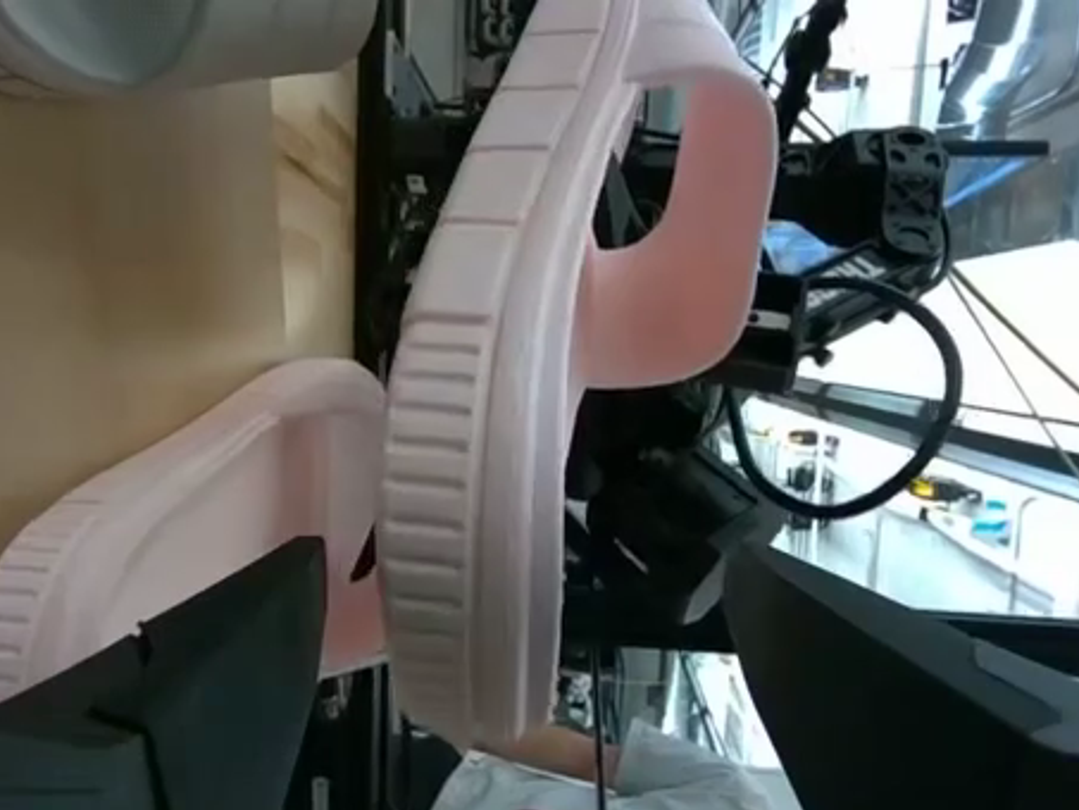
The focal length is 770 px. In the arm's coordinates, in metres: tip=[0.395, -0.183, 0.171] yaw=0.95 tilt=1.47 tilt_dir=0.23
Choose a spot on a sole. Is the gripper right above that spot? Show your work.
Sole: at (453, 480)
Where the gripper would land: (484, 565)
Error right in the picture ≈ 0.011 m (measured parallel to the ground, though from here the point appears left of the landing spot)
Error up in the picture ≈ 0.003 m
Picture right, in the arm's axes = (cos(yaw), sin(yaw)) = (cos(0.95), sin(0.95)) = (0.582, 0.813)
Picture up, in the arm's axes = (-sin(yaw), cos(yaw)) = (-0.813, 0.582)
Move = error right * picture right + error up * picture up = 0.011 * (0.582, 0.813) + 0.003 * (-0.813, 0.582) = (0.004, 0.011) m
Goal = tip + move = (0.395, -0.183) + (0.004, 0.011) = (0.399, -0.172) m
Distance to move = sqrt(0.004^2 + 0.011^2) = 0.012 m
Lined up (within 0.02 m)? 0.012 < 0.02, so yes
